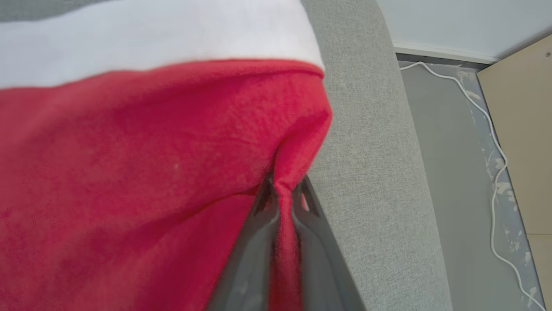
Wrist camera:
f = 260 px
Operator: At what distance from the camera does the spot at (x=369, y=255) appear?
(A) 9.9 centimeters
(B) 38.0 centimeters
(C) 19.3 centimeters
(D) 74.5 centimeters
Robot: (C)
Operator: How far does the spot at (x=531, y=5) lie from the point of view of this shot?
(A) 194.8 centimeters
(B) 52.4 centimeters
(C) 375.4 centimeters
(D) 101.0 centimeters
Robot: (B)
Operator: The spot at (x=506, y=119) and the spot at (x=380, y=306): which of them is farther from the lens?
(A) the spot at (x=506, y=119)
(B) the spot at (x=380, y=306)
Robot: (A)
